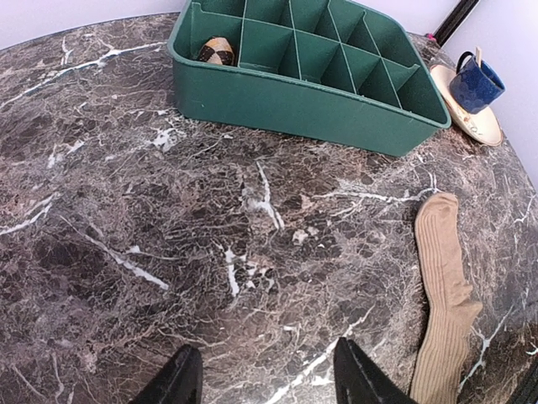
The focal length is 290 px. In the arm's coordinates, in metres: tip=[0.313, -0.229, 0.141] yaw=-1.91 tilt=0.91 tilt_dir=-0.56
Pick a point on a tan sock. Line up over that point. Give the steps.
Tan sock: pixel (452, 311)
Going straight down, the gripper lands at: (222, 344)
Offset right in the image ≈ 0.258 m
Offset up in the image ≈ 0.012 m
Image right, in the arm's axes = (cos(yaw), sin(yaw)) = (cos(-1.91), sin(-1.91)) = (-0.333, -0.943)
Image up, in the arm's axes = (-sin(yaw), cos(yaw)) = (0.943, -0.333)
Move = offset right * image right + offset up * image up = 0.258 * (-0.333, -0.943) + 0.012 * (0.943, -0.333) = (-0.075, -0.247) m
New position = tip + move = (0.313, -0.229) + (-0.075, -0.247) = (0.238, -0.476) m
Length of the move = sqrt((-0.075)^2 + (-0.247)^2) = 0.258 m
Lined up before the move (within 0.02 m)? 0.258 >= 0.02, so no
